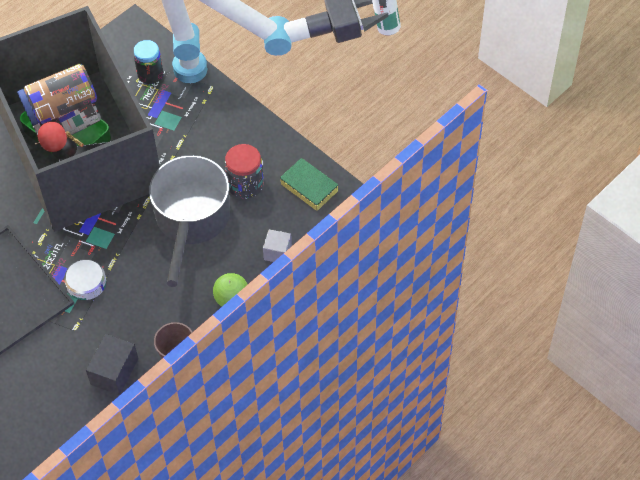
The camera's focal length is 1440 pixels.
Q1. I'm trying to figure out if the can at (85, 279) or the surface at (402, 164) is closer to the camera. Which?
A1. surface at (402, 164)

Q2. I'm trying to figure out if the jar at (57, 95) or the surface at (368, 198) is closer to the camera. Which?
A2. surface at (368, 198)

Q3. I'm trying to figure out if the cube at (276, 245) or the surface at (104, 14) is closer to the camera. Which?
A3. cube at (276, 245)

Q4. Depth reading at the surface at (206, 205)? I need it in m. Just the number.
A4. 3.17

